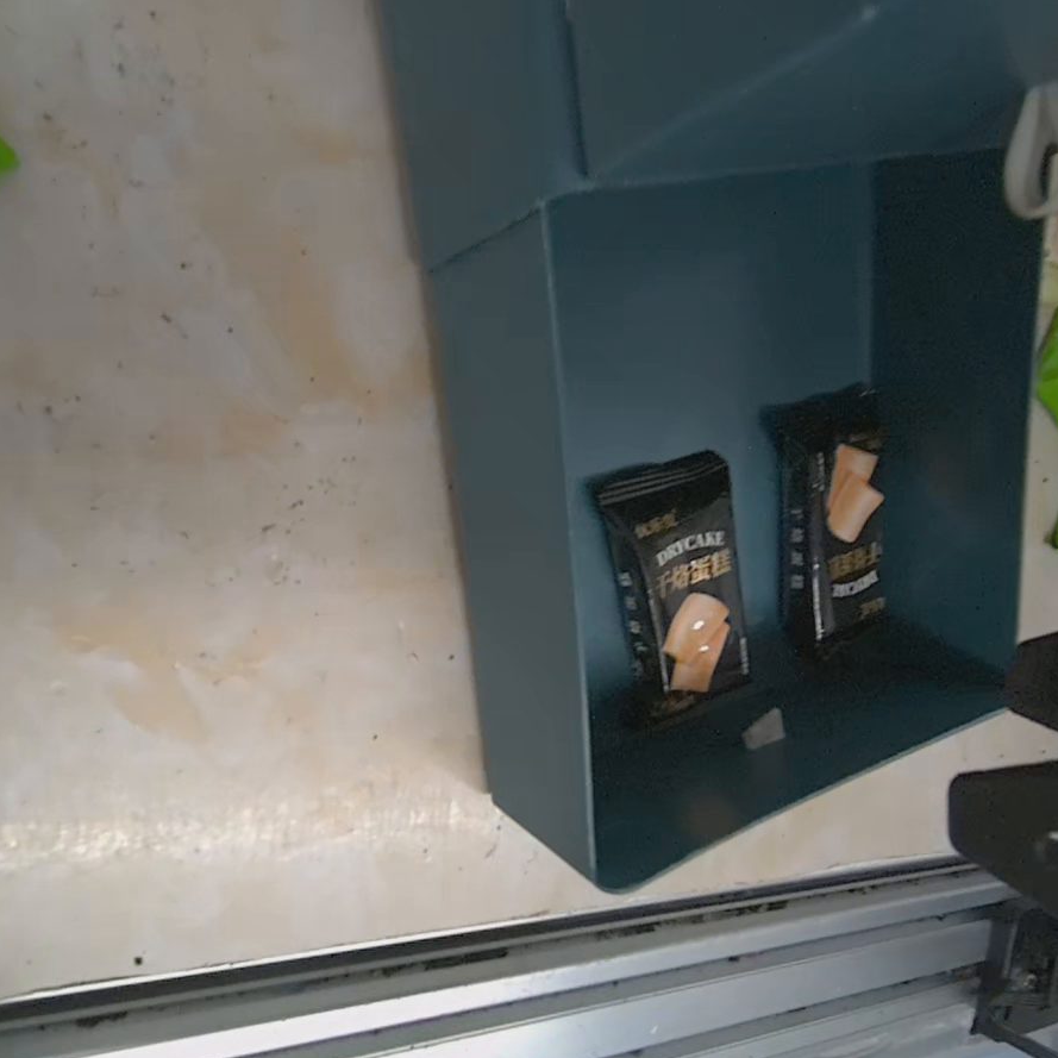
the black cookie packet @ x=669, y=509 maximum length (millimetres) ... 77
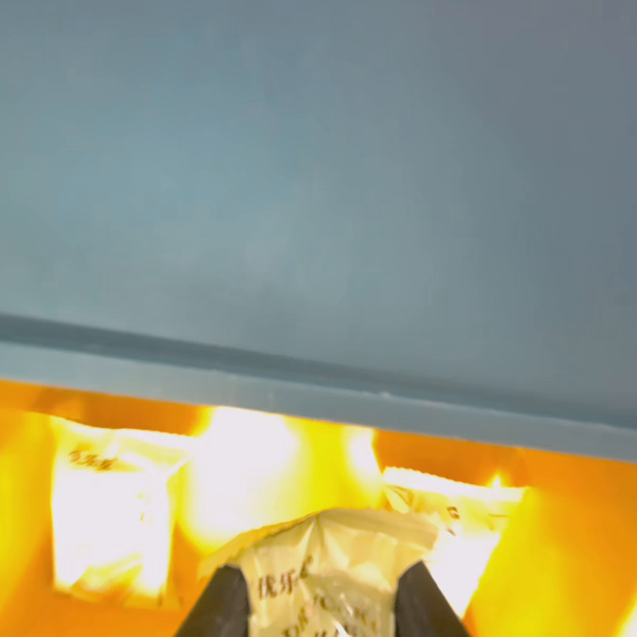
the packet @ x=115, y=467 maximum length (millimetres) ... 64
